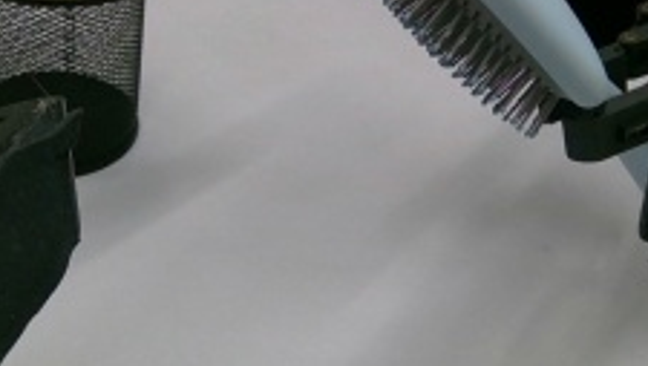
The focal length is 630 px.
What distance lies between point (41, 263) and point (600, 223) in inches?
13.81

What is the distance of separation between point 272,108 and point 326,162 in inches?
2.14

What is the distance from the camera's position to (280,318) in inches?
10.67

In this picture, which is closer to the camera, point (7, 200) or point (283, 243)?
point (7, 200)

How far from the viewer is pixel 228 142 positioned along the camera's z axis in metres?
0.346

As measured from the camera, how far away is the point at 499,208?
36.0 centimetres

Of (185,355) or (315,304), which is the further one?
(315,304)

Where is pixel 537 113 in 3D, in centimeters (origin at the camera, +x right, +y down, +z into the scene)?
(7.9, -2.6, 23.0)

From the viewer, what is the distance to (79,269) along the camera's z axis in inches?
10.41

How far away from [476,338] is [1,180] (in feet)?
0.815

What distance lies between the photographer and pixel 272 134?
36.1 cm

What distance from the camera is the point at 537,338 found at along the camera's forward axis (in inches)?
11.65

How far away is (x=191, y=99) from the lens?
368 millimetres

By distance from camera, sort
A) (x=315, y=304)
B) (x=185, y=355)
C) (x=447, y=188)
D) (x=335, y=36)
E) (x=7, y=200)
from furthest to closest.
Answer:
(x=335, y=36) > (x=447, y=188) > (x=315, y=304) > (x=185, y=355) > (x=7, y=200)

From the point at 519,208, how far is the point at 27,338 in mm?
260

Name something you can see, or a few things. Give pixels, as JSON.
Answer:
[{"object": "mesh cup", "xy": [47, 24]}]

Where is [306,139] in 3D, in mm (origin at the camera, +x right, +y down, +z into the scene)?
(-10, -26, 364)

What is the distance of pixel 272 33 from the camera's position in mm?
446
